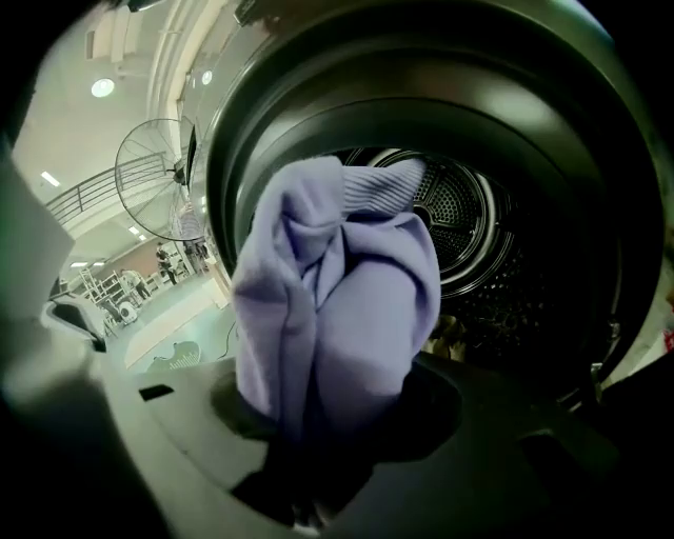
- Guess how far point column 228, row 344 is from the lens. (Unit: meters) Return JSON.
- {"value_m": 0.855}
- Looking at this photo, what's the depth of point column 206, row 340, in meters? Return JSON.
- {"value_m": 0.926}
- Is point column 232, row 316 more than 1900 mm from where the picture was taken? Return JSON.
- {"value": false}
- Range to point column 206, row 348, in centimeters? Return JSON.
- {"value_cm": 84.5}
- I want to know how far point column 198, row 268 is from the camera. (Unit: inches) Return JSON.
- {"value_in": 130.1}
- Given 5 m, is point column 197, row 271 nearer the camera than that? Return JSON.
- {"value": true}
